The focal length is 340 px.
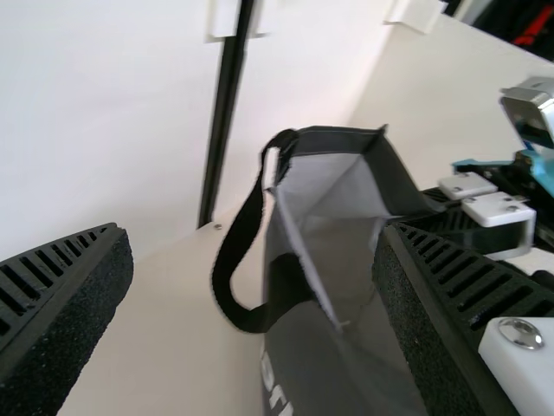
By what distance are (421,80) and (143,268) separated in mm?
703

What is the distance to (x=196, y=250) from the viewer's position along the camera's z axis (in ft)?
1.971

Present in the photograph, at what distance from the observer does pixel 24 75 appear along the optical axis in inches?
10.43

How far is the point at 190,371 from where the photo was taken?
46.1cm

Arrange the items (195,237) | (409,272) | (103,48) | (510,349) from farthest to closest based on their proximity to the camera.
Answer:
(195,237), (103,48), (409,272), (510,349)

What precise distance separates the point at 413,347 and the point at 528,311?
2.7 cm

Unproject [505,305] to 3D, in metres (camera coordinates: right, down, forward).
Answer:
(0.051, 0.023, 0.075)

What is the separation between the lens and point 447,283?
0.272ft

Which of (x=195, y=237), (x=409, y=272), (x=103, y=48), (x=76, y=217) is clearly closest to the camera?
(x=409, y=272)

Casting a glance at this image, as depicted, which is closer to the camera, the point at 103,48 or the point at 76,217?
the point at 103,48

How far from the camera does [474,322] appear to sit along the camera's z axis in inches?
2.86

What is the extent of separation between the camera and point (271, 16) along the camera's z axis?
42.8 centimetres

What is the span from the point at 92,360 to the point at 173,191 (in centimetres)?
24.9

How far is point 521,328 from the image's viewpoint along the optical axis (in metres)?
0.063

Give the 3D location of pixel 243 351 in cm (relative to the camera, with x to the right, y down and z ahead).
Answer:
(-4.9, 22.0, 49.8)

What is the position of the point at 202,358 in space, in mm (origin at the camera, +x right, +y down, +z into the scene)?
(-106, 221, 476)

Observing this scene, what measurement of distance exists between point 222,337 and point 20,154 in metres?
0.352

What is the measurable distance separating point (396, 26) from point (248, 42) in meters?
0.479

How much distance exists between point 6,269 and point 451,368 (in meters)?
0.104

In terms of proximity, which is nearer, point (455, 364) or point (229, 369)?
point (455, 364)

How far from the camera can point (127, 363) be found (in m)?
0.447

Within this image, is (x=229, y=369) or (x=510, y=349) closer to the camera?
(x=510, y=349)

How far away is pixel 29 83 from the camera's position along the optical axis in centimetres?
27.1
